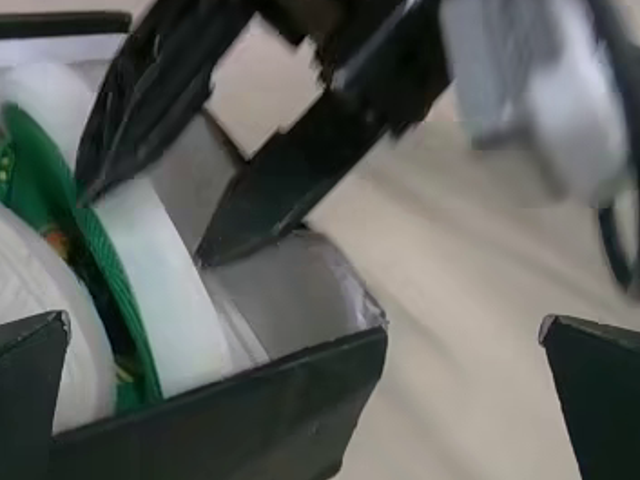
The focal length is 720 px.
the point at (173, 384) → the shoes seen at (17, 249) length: 2 inches
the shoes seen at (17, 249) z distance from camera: 7 inches
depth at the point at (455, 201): 14 inches
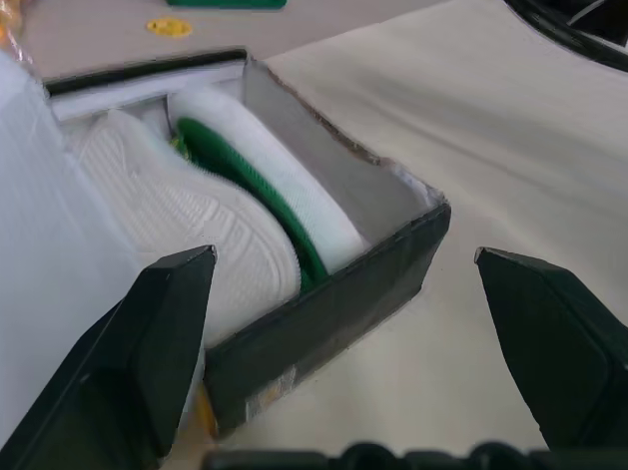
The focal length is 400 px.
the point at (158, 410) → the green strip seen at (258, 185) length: 5 inches
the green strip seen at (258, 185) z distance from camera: 8 inches
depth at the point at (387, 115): 14 inches
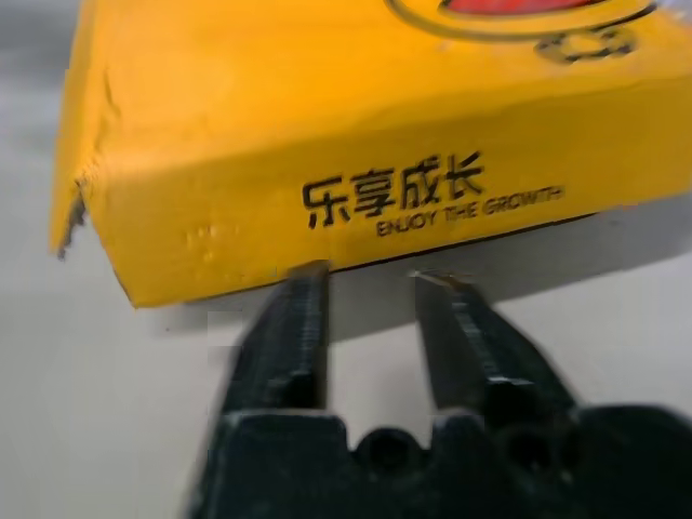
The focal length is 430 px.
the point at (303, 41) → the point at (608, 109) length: 4 inches
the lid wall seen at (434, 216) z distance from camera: 5 inches
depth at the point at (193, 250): 5 inches
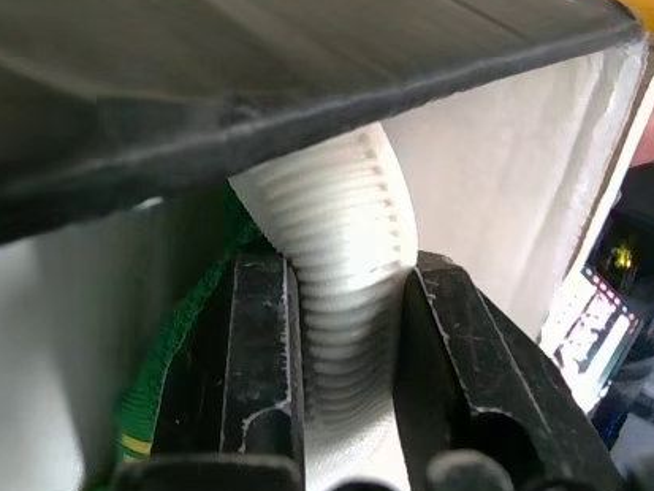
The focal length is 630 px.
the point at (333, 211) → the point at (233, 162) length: 1 inch
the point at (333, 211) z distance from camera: 3 inches
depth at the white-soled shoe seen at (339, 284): 3 inches
